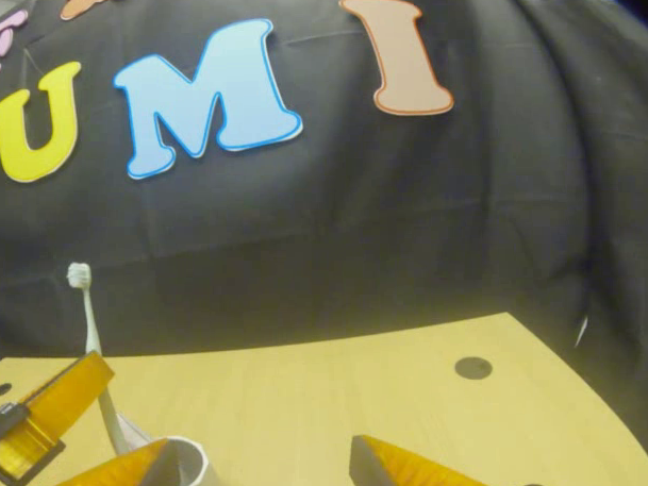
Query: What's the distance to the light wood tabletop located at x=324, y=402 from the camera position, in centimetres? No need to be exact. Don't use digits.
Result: Thirty-seven centimetres
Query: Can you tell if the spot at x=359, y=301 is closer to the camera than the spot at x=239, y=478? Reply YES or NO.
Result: NO
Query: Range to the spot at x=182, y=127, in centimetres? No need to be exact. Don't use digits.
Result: Fifty-five centimetres
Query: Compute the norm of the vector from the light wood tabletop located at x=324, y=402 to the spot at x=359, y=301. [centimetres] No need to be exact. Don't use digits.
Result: Twenty-six centimetres
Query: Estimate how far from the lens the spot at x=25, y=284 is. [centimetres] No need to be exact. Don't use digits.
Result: Fifty-eight centimetres
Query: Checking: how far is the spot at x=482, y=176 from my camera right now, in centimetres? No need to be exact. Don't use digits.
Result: Fifty-six centimetres
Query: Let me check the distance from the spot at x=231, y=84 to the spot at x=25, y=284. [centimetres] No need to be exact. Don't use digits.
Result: Seventy-one centimetres
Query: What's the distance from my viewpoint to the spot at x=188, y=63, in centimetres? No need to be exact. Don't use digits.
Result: Fifty-three centimetres
